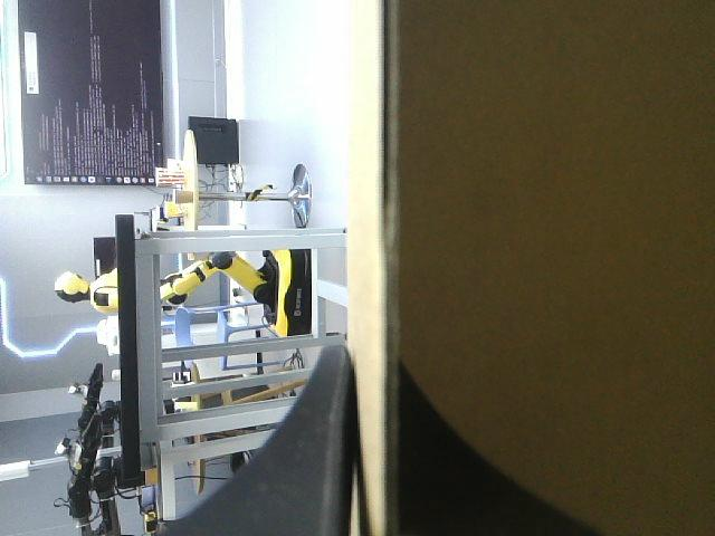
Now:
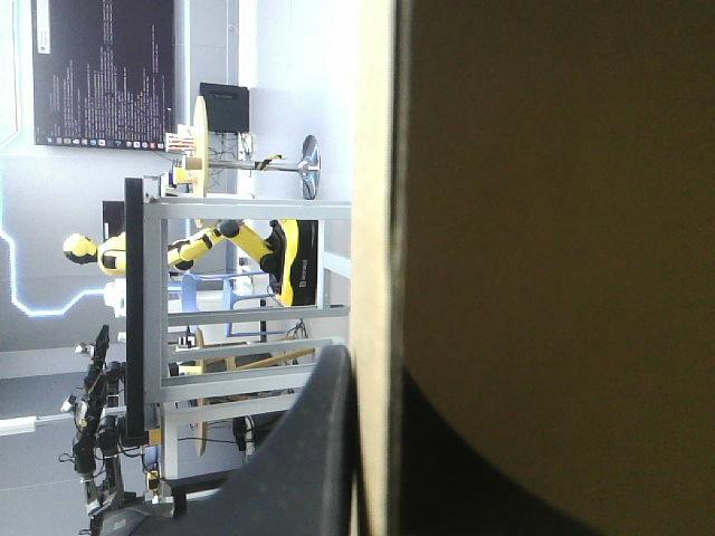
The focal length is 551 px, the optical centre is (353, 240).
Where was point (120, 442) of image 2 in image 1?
[115, 484]
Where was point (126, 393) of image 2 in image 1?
[122, 433]
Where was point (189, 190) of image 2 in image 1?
[180, 223]
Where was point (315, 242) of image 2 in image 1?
[308, 271]
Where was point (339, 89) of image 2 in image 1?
[326, 119]
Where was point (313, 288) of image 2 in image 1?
[307, 317]
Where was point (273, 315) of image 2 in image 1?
[269, 346]
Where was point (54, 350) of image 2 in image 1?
[46, 391]
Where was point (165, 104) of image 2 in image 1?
[155, 139]
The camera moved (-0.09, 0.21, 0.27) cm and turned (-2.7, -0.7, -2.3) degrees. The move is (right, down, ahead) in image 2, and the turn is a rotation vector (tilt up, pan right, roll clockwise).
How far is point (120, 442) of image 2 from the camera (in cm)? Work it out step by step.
Match in image 1: (115, 484)
Lens distortion: small
Without the rotation = (115, 484) rotated by (2.7, 0.7, 2.3) degrees = (119, 443)
Parallax in x = 119 − 120 = -1 px, too small to triangulate
Estimated depth ≈ 164.7 cm
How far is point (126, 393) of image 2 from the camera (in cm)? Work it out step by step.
Match in image 1: (122, 433)
Lens distortion: small
Without the rotation = (122, 433) rotated by (2.7, 0.7, 2.3) degrees = (126, 394)
Parallax in y = 394 − 393 = 1 px, too small to triangulate
Estimated depth ≈ 149.0 cm
